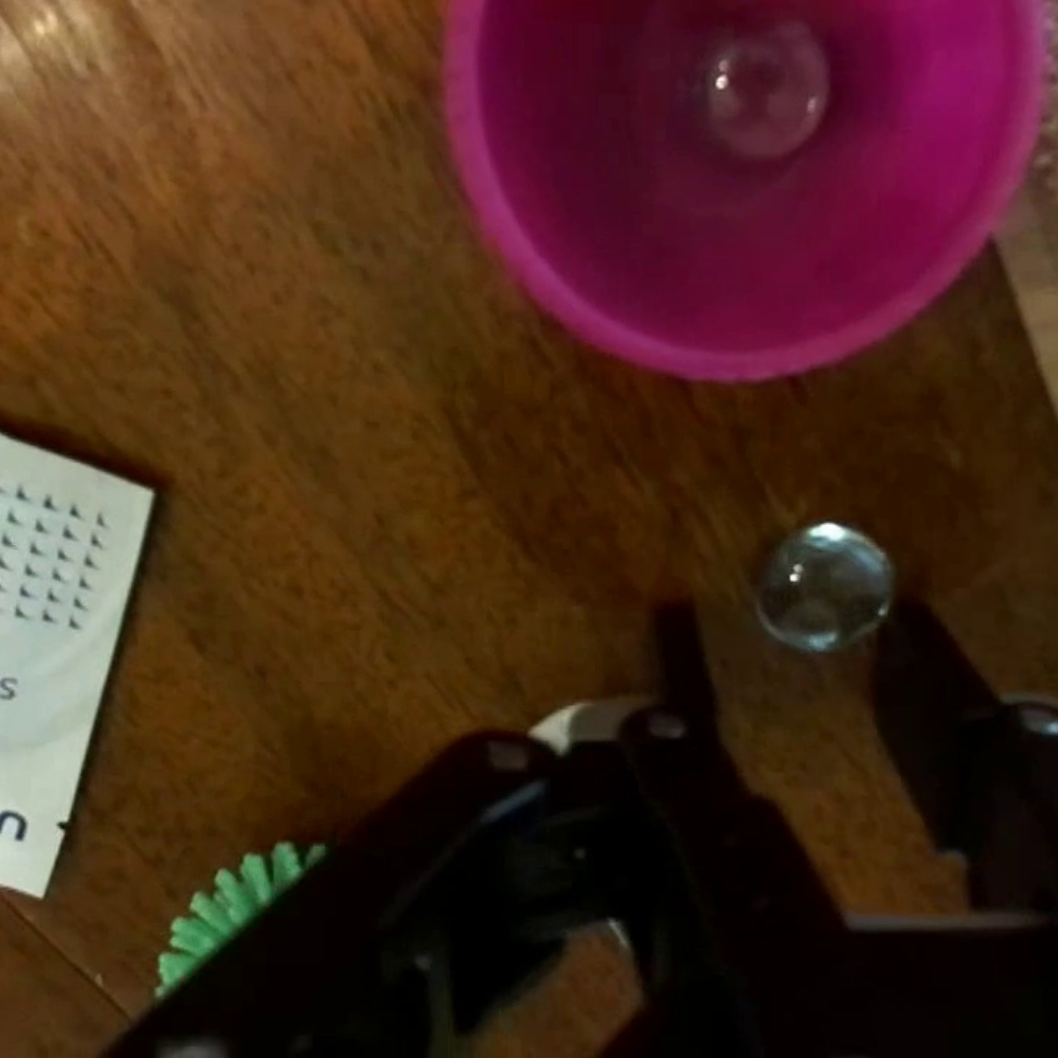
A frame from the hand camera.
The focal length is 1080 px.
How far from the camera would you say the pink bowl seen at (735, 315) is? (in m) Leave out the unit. 0.128
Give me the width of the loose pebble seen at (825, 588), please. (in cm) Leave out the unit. 2.1
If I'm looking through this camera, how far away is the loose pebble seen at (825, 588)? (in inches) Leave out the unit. 6.5
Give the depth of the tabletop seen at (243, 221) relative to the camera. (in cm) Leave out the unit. 14.3
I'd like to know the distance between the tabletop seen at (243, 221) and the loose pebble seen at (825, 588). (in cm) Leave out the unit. 9.8
